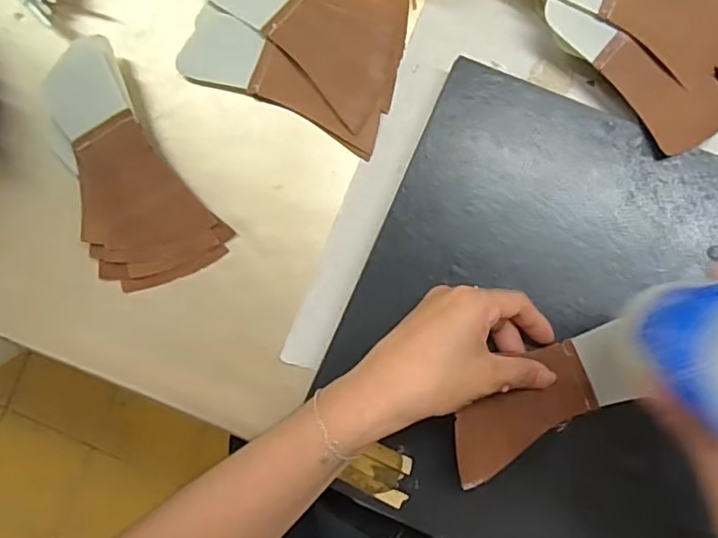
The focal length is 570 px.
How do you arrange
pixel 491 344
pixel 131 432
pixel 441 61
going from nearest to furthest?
pixel 491 344 → pixel 441 61 → pixel 131 432

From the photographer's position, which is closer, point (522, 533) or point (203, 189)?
point (522, 533)

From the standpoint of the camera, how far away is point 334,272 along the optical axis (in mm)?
408

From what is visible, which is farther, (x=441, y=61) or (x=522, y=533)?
(x=441, y=61)

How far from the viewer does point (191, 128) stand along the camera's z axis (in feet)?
1.441

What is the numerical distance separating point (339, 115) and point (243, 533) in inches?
10.91

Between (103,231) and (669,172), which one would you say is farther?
(103,231)

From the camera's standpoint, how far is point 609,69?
1.214ft

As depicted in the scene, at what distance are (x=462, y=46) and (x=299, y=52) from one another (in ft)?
0.395

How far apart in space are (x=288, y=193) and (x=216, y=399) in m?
0.158

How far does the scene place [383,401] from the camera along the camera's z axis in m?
0.299

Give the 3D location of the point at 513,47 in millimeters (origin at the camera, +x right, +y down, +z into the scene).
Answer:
(115, -165, 406)

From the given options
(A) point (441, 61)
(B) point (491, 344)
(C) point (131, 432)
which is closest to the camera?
(B) point (491, 344)

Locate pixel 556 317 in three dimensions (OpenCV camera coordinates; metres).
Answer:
(0.132, 0.032, 0.367)

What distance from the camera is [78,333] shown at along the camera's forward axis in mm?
444

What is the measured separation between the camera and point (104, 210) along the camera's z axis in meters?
0.425

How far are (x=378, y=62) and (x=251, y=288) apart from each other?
19.2cm

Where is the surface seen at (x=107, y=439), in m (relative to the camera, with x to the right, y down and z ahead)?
(-0.501, 0.344, 1.203)

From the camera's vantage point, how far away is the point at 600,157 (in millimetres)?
369

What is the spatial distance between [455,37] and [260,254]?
216mm

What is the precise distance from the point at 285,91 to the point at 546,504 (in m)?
0.341

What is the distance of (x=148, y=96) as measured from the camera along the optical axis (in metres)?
0.447

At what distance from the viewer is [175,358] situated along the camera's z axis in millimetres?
431
